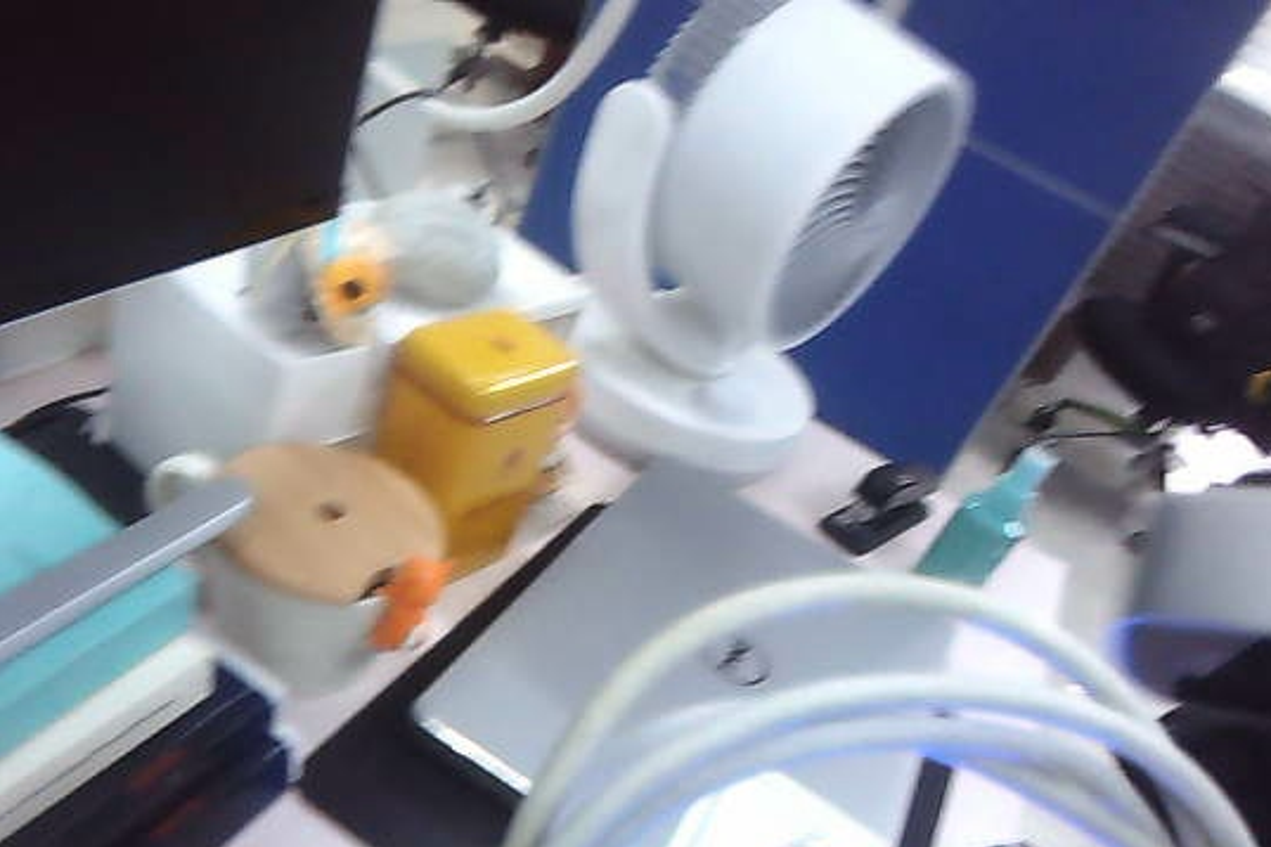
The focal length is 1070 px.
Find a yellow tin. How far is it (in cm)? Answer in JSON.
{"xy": [476, 403], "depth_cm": 50.3}
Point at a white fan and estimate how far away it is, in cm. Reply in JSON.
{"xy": [779, 214], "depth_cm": 61.7}
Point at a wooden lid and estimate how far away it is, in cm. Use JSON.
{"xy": [318, 571], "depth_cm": 44.6}
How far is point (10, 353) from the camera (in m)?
0.577
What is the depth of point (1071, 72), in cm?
184.3
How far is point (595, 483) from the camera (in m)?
0.711
